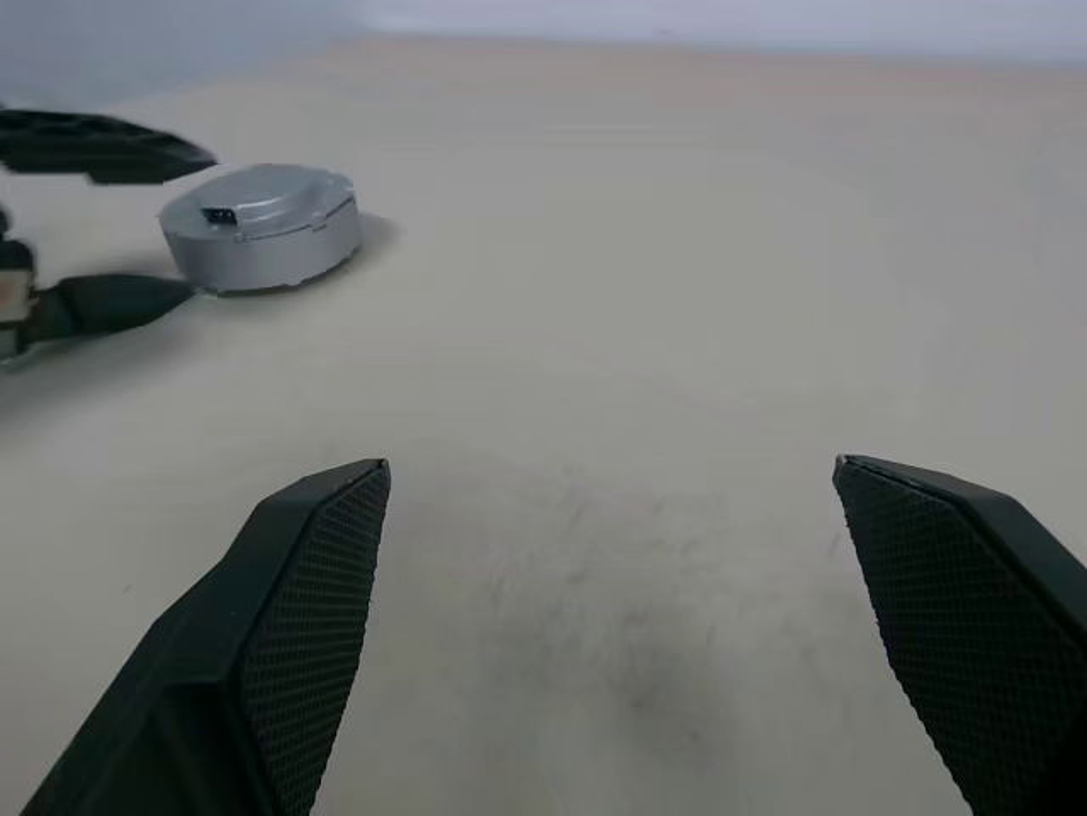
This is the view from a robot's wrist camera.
Would a ruler show the housing at (262,223) as wider than 20 cm? (yes/no) no
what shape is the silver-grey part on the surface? It's a short, squat cylinder with a raised section on top.
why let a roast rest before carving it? Resting lets the juices settle so less runs out when you cut it.
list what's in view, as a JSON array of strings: ["round silver-grey device", "pair of dark gripper fingers in the foreground", "second dark gripper at the left", "pale surface"]
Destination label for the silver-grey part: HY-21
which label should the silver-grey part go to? It should go to HY-21.
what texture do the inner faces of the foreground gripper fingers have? They have a fine grid-like ridged texture.
